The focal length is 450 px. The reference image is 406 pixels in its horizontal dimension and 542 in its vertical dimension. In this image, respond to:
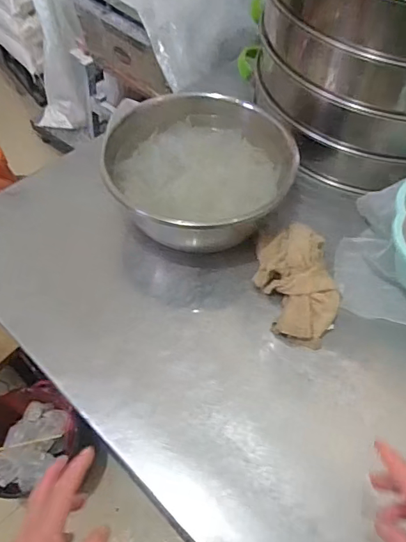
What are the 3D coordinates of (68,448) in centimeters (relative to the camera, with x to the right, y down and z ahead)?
(-31.8, 42.1, 106.3)

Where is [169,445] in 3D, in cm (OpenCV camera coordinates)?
(-4.5, 24.0, 61.3)

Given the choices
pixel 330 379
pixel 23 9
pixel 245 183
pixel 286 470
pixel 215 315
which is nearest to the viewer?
pixel 286 470

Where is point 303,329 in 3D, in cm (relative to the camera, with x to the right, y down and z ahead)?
(15.8, 9.2, 69.7)

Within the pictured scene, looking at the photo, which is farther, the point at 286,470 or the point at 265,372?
the point at 265,372

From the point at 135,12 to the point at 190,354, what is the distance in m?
0.934

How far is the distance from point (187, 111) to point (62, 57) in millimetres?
1132

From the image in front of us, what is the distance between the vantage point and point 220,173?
0.846 m

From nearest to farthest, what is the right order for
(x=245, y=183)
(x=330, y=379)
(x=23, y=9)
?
(x=330, y=379) → (x=245, y=183) → (x=23, y=9)

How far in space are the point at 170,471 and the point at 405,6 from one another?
0.787 meters

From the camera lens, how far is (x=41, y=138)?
2118 mm

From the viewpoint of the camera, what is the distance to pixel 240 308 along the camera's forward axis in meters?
0.739

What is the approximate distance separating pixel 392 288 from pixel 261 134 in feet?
1.284

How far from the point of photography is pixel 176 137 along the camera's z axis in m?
0.875

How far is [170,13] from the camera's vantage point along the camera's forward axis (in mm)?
1165

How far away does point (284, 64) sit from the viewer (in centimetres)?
90.4

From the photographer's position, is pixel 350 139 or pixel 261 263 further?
pixel 350 139

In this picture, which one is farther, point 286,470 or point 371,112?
point 371,112

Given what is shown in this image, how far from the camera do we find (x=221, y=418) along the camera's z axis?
24.92 inches

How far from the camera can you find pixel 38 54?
6.331 feet

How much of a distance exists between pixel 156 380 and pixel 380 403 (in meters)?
0.332

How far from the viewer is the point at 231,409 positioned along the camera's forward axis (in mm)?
640

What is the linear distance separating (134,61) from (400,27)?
89.4 cm
